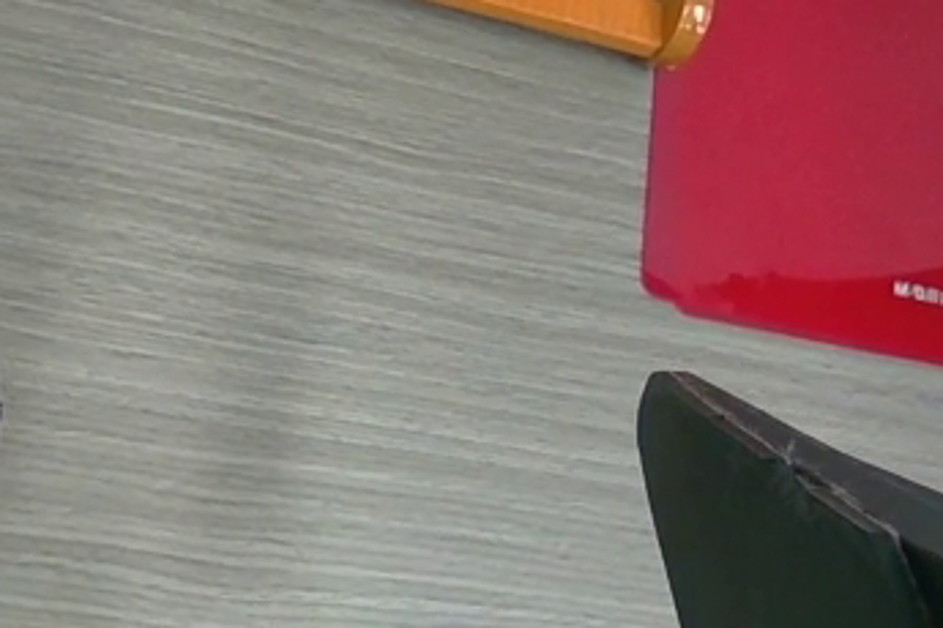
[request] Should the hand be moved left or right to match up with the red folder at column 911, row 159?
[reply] I'm going with right.
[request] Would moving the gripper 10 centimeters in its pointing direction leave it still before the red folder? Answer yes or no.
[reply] yes
